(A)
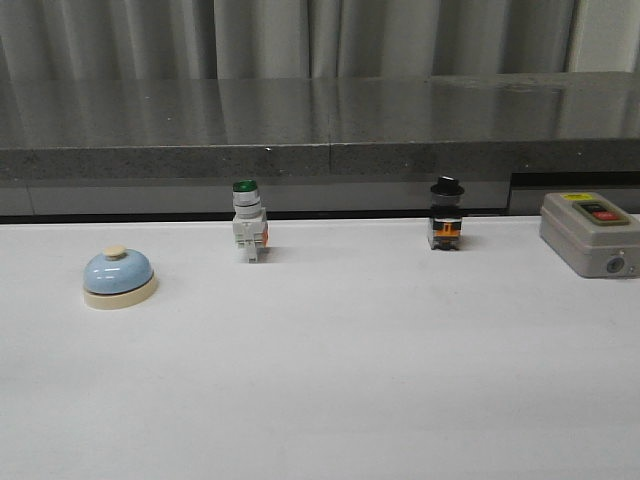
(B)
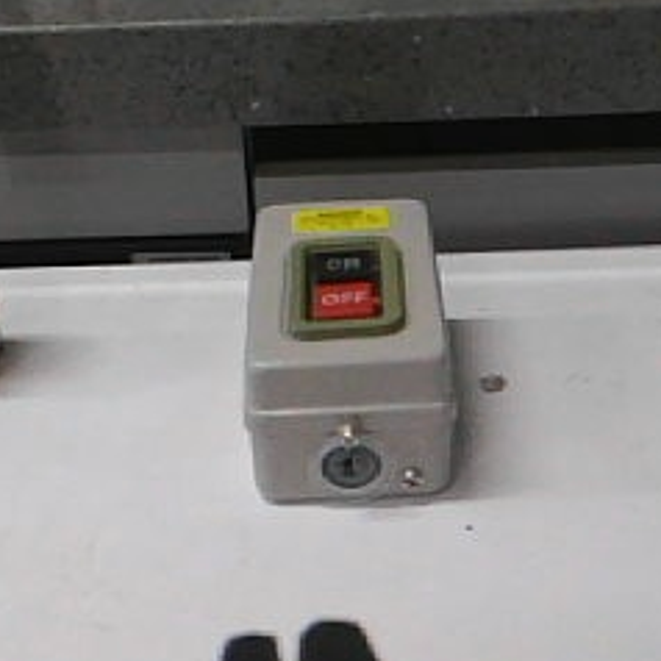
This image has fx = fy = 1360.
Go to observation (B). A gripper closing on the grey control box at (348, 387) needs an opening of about 57mm.
